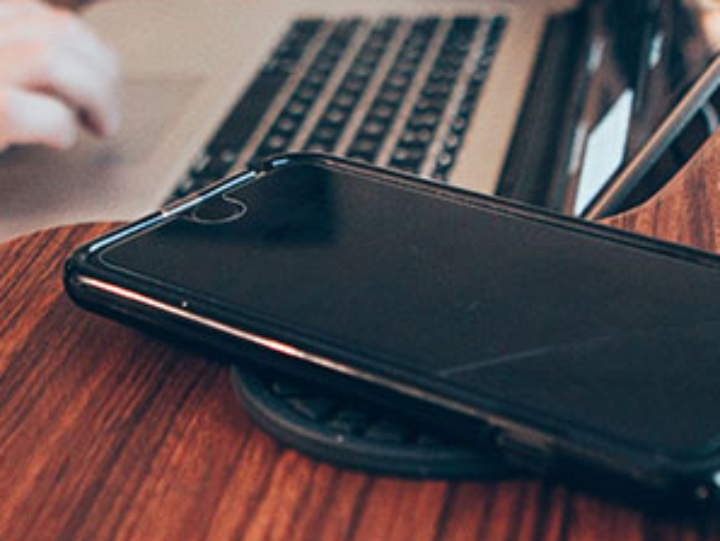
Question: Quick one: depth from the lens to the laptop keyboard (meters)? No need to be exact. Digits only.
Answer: 0.76

